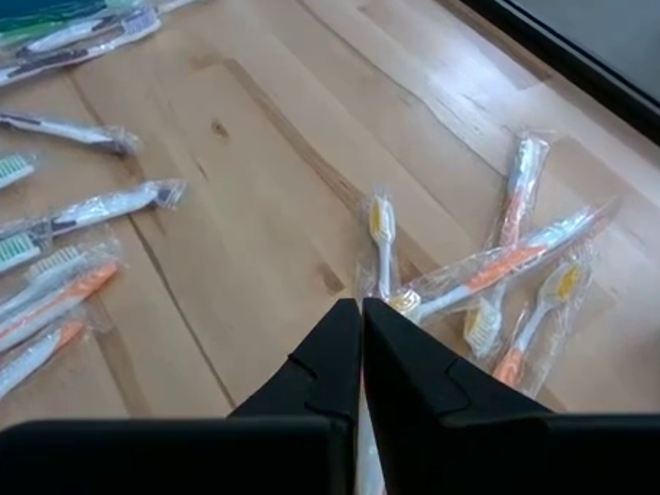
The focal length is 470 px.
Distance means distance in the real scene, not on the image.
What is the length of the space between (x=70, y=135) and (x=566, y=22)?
226.5cm

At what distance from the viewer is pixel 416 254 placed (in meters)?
0.29

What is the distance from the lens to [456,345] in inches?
10.07

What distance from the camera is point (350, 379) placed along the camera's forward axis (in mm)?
69

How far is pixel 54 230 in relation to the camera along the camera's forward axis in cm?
27.4

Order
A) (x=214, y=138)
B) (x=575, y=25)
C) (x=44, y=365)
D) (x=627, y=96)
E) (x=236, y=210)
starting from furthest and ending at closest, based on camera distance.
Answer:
(x=575, y=25) → (x=627, y=96) → (x=214, y=138) → (x=236, y=210) → (x=44, y=365)

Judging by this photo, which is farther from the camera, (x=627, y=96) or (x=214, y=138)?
(x=627, y=96)

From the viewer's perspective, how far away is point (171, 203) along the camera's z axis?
0.30 metres

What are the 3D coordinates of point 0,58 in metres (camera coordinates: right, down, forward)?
(-0.256, -0.147, 0.359)

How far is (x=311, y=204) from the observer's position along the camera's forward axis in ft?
1.00

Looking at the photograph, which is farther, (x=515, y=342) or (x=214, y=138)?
(x=214, y=138)

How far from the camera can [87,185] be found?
0.988 feet

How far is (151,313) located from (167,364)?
0.03 metres

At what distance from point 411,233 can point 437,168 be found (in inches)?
2.39

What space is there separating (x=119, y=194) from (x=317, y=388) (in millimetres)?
262

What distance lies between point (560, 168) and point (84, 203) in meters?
0.32

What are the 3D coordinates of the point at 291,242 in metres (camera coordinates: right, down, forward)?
(-0.024, -0.003, 0.290)

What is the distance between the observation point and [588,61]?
383mm

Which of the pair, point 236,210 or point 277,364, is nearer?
point 277,364

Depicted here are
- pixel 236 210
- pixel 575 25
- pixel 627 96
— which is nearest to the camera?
pixel 236 210

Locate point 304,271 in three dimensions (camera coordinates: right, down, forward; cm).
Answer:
(-1.5, 1.4, 27.9)

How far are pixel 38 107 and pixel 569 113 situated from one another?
15.86 inches

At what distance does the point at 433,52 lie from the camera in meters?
0.40
